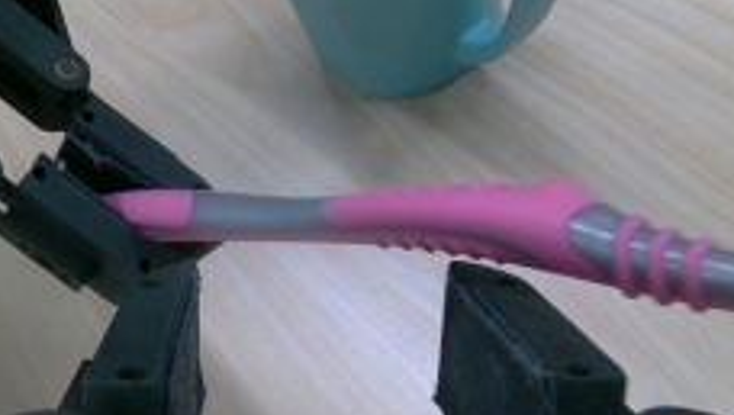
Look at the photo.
Please report the distance between the lens and the handle at (413,220).
[1] 21 cm
[2] 10 cm
Answer:
2
The handle at (413,220) and the spot at pixel (85,159): distance?
[1] 4 cm
[2] 18 cm
[3] 2 cm
[4] 8 cm
Answer:
4
Distance from camera: which is greater, the spot at pixel (378,104) or the spot at pixel (368,352)?
[1] the spot at pixel (368,352)
[2] the spot at pixel (378,104)
Answer:
2
Farther one, the spot at pixel (75,69) or the spot at pixel (146,310)?
[1] the spot at pixel (75,69)
[2] the spot at pixel (146,310)
Answer:
1
The spot at pixel (85,159) is how far from the camera?
[1] 7 cm
[2] 15 cm
[3] 30 cm
[4] 4 cm
Answer:
2
Estimate how far from the lens the spot at pixel (136,403) is.
[1] 7 cm
[2] 11 cm
[3] 18 cm
Answer:
1
